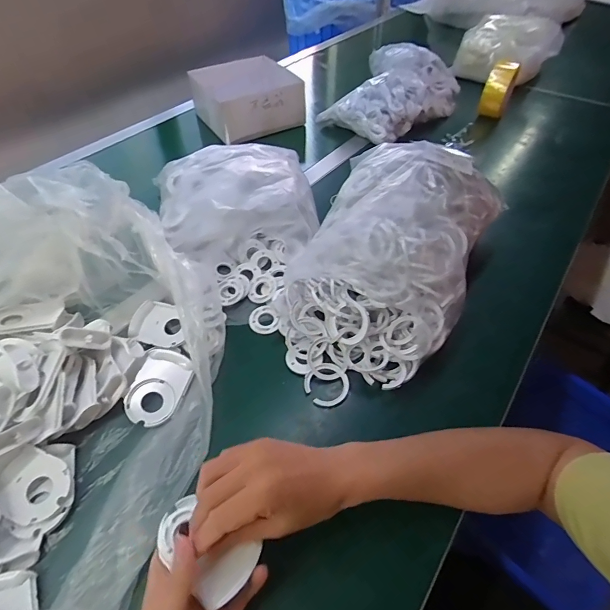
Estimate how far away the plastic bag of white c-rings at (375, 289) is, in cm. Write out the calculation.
Opposite edges: (469, 156), (314, 403)
Real span ≈ 38.7 cm
Apparent span = √((469 - 314)² + (403 - 156)²) = 292 px
Focal length ≈ 380 px
Distance from the camera = focal length × real span / apparent span = 380 × 38.7 / 292 = 50.4 cm
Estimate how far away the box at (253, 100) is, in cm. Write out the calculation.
Opposite edges: (195, 111), (304, 87)
Real span ≈ 26.0 cm
Apparent span = √((304 - 195)² + (111 - 87)²) = 112 px
Distance from the camera = focal length × real span / apparent span = 380 × 26.0 / 112 = 88.2 cm
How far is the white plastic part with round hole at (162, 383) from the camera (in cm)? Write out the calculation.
Opposite edges: (174, 350), (135, 423)
Real span ≈ 9.4 cm
Apparent span = √((174 - 135)² + (423 - 350)²) = 83 px
Distance from the camera = focal length × real span / apparent span = 380 × 9.4 / 83 = 43.0 cm
